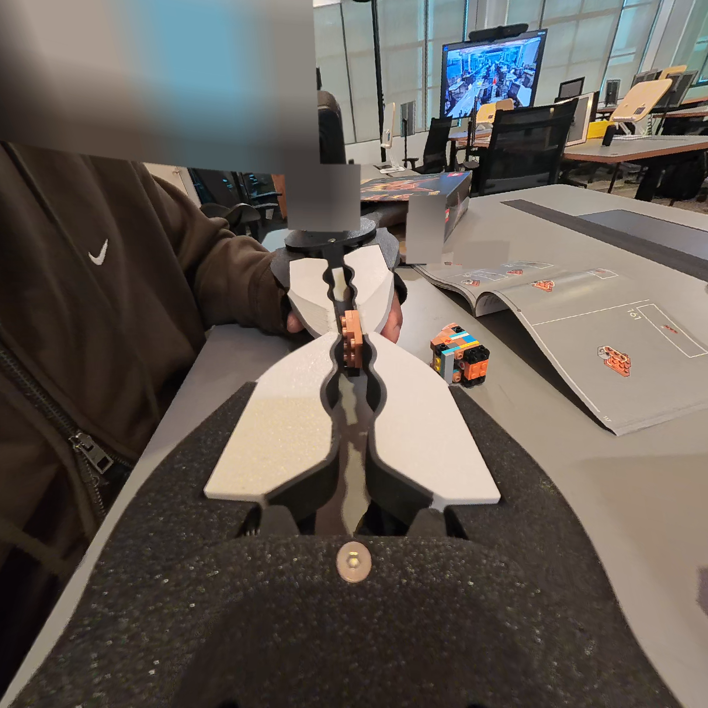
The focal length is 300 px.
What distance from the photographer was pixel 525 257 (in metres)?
0.433

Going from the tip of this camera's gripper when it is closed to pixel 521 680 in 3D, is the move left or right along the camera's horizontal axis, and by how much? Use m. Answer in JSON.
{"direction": "right", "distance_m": 0.022}

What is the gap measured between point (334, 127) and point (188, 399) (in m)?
0.255

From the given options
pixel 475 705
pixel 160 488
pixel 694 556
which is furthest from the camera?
pixel 694 556

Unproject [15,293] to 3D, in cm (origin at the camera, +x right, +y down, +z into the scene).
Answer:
(-18.6, -3.3, 16.4)

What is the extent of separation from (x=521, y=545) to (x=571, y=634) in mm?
14

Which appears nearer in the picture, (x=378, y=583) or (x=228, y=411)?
(x=378, y=583)

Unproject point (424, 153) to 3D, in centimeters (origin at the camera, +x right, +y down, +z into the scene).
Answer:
(90.1, -254.7, 376.9)

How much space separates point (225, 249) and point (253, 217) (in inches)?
10.63

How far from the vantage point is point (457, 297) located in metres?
0.368

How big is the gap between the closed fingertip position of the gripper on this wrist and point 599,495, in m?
0.166

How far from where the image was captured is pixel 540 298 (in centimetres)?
27.3

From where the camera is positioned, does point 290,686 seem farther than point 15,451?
No

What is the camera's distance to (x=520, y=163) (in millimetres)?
1966

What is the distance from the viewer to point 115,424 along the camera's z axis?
21.3 centimetres

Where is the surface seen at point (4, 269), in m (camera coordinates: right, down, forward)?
(-0.190, -0.046, 0.161)

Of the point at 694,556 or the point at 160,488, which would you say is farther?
the point at 694,556

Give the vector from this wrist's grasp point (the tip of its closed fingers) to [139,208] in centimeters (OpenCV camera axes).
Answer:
(-19.4, -12.4, 12.5)

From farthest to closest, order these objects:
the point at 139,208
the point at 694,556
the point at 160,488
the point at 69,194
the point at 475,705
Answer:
the point at 139,208, the point at 69,194, the point at 694,556, the point at 160,488, the point at 475,705

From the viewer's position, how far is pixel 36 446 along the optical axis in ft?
0.529

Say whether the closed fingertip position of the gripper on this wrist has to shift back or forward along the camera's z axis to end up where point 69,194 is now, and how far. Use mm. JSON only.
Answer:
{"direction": "forward", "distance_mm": 67}

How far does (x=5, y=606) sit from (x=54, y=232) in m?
0.205

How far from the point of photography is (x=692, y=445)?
183mm

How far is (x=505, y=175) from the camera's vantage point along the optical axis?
2.022 meters

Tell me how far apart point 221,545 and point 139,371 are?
0.236m

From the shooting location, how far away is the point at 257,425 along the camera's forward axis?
0.080 m

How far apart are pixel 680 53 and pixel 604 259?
846.1 cm
